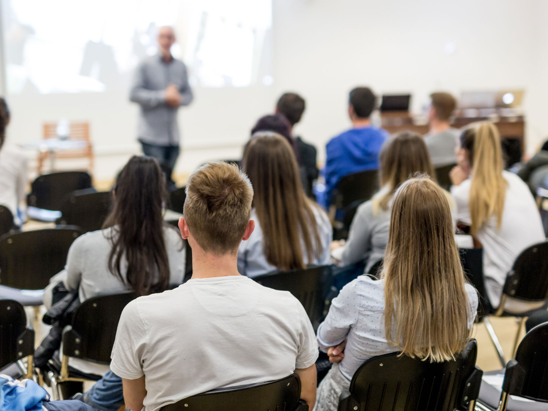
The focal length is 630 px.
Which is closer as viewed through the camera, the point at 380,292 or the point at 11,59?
the point at 380,292

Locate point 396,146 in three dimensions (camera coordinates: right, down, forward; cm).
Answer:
(56, -27, 286)

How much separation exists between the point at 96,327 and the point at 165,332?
846mm

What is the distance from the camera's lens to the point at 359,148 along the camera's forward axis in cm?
436

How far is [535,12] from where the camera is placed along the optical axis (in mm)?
9278

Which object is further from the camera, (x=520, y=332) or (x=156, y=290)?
(x=520, y=332)

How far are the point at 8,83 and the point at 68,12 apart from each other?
1.06 m

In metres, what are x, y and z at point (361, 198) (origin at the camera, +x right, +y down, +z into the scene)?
(0.59, -0.05, 4.24)

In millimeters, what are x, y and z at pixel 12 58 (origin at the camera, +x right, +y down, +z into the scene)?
(-2961, -1670, 7228)

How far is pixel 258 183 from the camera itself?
2.50 m

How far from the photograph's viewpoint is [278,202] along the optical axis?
8.11ft

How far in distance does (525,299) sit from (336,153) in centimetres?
193

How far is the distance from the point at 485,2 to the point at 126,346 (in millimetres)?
9064

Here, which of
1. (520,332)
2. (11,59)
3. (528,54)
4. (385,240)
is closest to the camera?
(385,240)

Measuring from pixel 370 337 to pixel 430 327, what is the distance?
0.53 ft

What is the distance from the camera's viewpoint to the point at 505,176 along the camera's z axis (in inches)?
114

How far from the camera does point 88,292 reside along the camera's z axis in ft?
7.30

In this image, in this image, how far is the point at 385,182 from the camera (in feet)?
9.47

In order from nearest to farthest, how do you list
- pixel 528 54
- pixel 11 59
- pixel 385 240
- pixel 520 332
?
pixel 385 240 < pixel 520 332 < pixel 11 59 < pixel 528 54

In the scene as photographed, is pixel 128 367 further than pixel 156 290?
No

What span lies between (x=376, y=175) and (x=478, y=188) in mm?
1419

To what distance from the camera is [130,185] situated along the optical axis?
2.22m

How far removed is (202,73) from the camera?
8.09 metres
